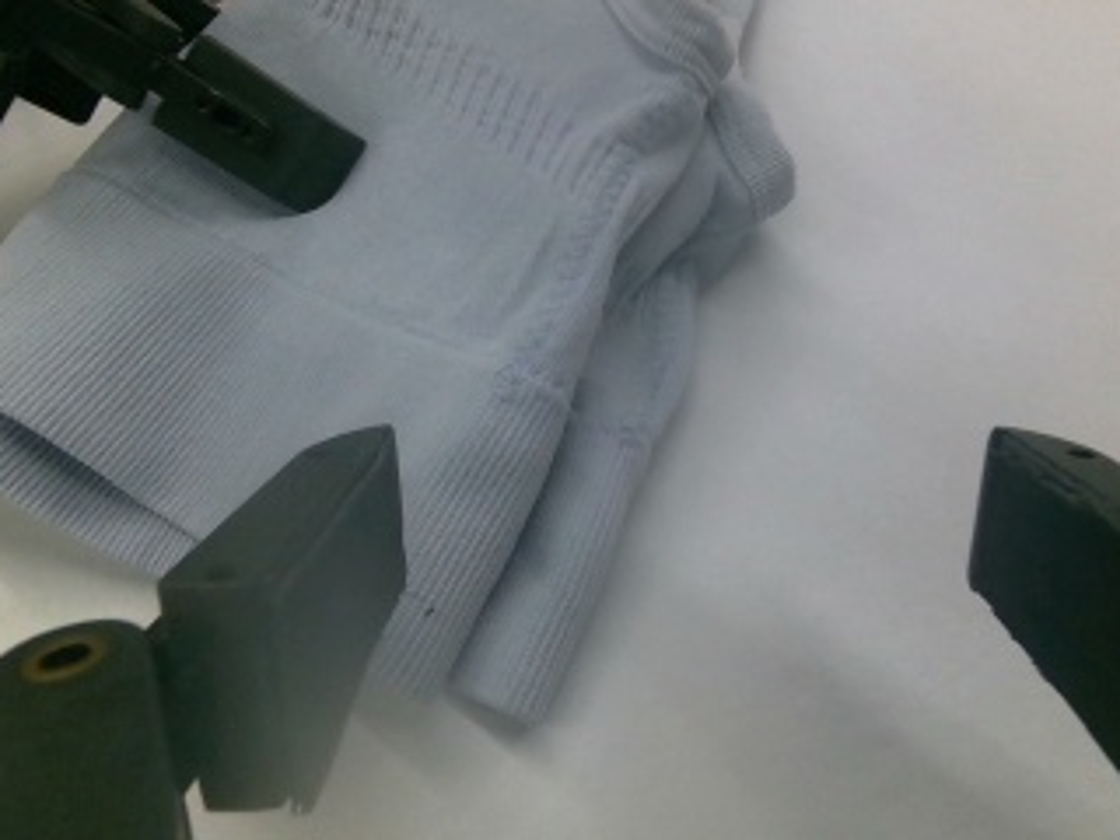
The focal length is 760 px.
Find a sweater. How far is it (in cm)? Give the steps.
Position in the image: (369, 316)
Edge pixels: (109, 128), (679, 396)
Apparent size = √((679 - 109)² + (396 - 128)²) = 630 px
Actual size ≈ 14.3 cm
Distance = focal length × actual size / apparent size = 760 × 14.3 / 630 = 17.3 cm
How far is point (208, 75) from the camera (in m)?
0.16
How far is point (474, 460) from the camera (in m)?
0.14
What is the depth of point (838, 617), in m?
0.14
